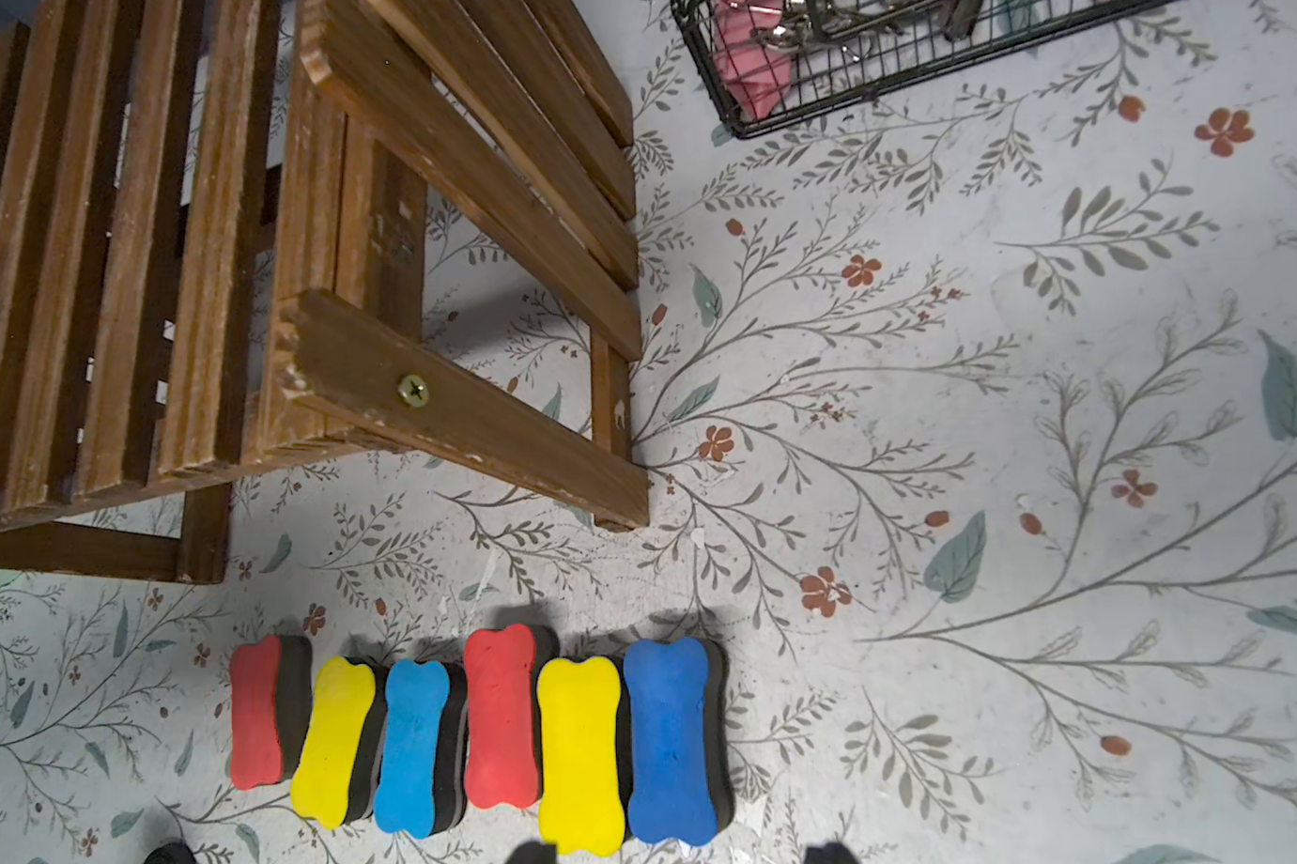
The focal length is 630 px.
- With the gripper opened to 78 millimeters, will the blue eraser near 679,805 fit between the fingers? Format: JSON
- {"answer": true}
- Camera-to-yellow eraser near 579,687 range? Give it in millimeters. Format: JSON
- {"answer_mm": 261}
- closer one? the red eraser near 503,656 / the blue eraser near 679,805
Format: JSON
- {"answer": "blue eraser"}
